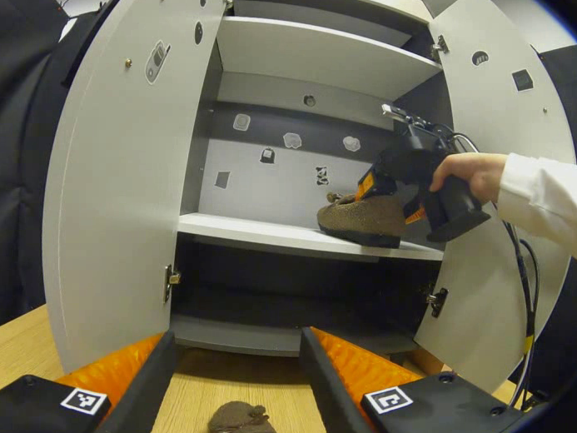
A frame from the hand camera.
What's the depth of the surface at (300, 274) in this frame? (Unit: inches) A rough figure will do. Spell it out.
twenty-nine inches
please estimate depth for the surface at (411, 146)
(Unit: inches) A rough figure will do. Spell it out.
thirteen inches
Which is closest to the camera between the surface at (433, 94) and the surface at (31, 298)?
the surface at (433, 94)
The surface at (380, 281) vs the surface at (166, 378), which is nearer the lens?
the surface at (166, 378)
